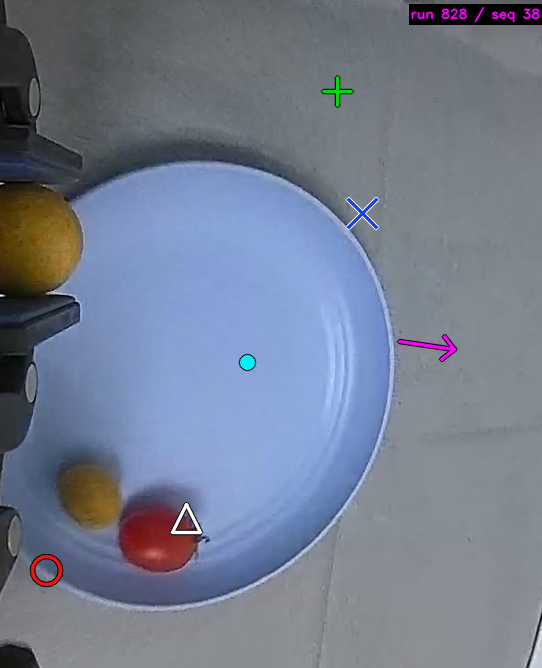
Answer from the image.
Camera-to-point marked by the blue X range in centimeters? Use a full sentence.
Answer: The estimated depth of the point marked by the blue X from the camera is 34.0 centimeters.
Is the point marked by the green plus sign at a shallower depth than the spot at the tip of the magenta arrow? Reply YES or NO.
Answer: YES.
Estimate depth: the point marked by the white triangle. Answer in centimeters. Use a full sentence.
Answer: The point marked by the white triangle appears at a camera distance of 30.2 centimeters.
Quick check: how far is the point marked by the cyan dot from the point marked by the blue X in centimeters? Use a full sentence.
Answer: The 3D distance between the point marked by the cyan dot and the point marked by the blue X comes to 9.4 centimeters.
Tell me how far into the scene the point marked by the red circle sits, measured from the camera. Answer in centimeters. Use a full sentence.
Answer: In camera coordinates, the point marked by the red circle has a depth of 26.6 centimeters.
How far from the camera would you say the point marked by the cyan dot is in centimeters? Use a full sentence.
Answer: From the viewpoint of this photo, the point marked by the cyan dot is 31.6 centimeters away.
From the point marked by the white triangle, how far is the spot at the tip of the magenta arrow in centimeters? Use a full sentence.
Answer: The real-world distance between the point marked by the white triangle and the spot at the tip of the magenta arrow is approximately 18.0 centimeters.
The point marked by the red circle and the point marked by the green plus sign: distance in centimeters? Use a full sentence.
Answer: The segment joining the point marked by the red circle and the point marked by the green plus sign has a length of 25.4 centimeters.
